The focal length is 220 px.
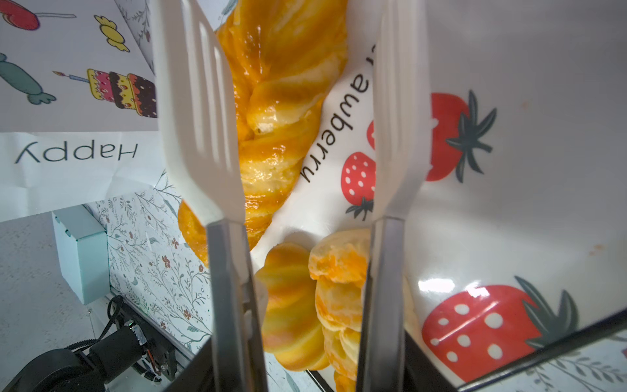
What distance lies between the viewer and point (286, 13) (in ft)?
0.375

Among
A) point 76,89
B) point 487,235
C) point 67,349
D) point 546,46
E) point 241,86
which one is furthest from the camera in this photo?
point 67,349

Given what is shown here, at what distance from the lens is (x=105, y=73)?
0.648ft

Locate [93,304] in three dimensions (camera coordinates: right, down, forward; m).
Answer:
(-0.531, 0.260, 0.532)

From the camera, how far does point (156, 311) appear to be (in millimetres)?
368

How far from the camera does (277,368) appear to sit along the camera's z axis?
0.241 metres

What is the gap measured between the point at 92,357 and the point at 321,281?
431mm

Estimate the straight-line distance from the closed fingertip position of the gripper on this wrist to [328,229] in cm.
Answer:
8.1

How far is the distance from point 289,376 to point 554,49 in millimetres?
310

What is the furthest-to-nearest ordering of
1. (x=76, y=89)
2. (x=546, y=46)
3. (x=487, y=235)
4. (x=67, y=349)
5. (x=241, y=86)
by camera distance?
(x=67, y=349)
(x=76, y=89)
(x=241, y=86)
(x=487, y=235)
(x=546, y=46)

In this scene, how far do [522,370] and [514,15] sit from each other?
0.542 ft

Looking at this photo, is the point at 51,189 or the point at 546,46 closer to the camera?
the point at 546,46

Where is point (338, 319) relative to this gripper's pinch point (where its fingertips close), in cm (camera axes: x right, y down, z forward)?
(1.6, 1.6, 2.7)

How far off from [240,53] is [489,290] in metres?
0.199

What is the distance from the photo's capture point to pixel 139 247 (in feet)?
1.153

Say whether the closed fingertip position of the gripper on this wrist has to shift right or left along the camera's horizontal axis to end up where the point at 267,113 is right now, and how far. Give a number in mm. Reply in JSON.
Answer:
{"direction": "left", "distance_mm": 26}

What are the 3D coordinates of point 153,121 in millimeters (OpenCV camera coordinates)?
(-151, -62, 209)

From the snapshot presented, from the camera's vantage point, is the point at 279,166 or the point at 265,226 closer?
the point at 279,166

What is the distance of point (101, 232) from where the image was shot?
40.2cm

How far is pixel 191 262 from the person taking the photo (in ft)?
0.930

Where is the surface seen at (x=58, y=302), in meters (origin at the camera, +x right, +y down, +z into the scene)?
(-0.618, 0.256, 0.533)

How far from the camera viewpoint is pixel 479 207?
12.1 cm

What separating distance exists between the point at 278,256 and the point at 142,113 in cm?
17.8

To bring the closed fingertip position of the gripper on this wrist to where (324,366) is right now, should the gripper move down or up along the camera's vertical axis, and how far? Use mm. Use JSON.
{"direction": "down", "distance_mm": 72}

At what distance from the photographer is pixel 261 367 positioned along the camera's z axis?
0.215ft

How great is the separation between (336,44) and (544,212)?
0.439ft
